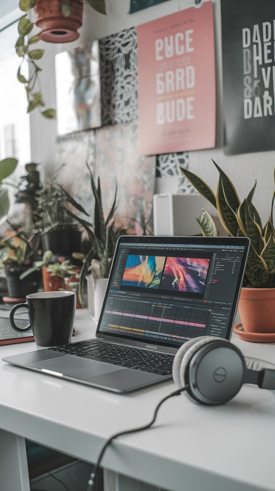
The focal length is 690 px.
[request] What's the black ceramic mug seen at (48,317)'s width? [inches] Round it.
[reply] 4 in
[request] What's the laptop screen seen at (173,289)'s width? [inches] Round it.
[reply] 11 in
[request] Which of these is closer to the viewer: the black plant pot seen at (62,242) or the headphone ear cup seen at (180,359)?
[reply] the headphone ear cup
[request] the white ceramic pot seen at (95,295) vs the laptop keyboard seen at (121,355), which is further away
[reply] the white ceramic pot
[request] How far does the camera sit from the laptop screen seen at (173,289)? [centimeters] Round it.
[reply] 132 cm
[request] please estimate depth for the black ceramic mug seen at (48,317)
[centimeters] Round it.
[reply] 133 cm
